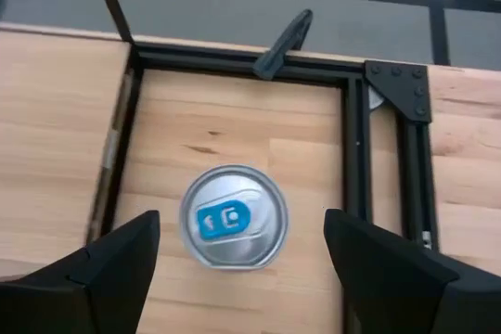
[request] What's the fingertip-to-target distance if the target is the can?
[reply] 1.4 inches
